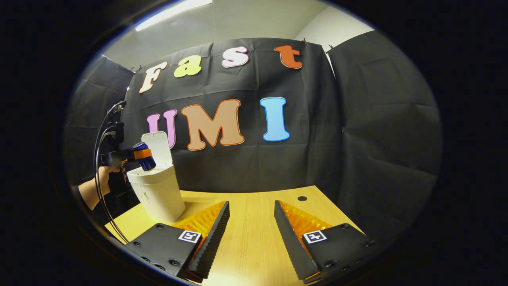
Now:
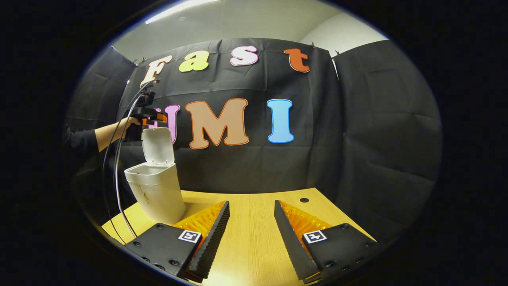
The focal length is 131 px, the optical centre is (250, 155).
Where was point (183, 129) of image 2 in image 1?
[181, 132]
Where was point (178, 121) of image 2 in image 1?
[176, 125]
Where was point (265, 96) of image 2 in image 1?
[258, 95]
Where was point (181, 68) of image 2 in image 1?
[175, 74]
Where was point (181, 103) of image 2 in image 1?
[178, 107]
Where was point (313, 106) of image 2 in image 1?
[308, 102]
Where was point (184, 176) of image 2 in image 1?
[184, 177]
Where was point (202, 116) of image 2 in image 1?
[197, 118]
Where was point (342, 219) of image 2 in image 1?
[341, 219]
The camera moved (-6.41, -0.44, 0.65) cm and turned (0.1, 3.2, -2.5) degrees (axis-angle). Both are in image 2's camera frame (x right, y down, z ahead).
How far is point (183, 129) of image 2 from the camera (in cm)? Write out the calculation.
Match in image 1: (181, 132)
Lens distortion: too large to triangulate
Depth ≈ 70.7 cm
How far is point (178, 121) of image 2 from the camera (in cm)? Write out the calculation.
Match in image 1: (176, 125)
Lens distortion: too large to triangulate
Depth ≈ 69.6 cm
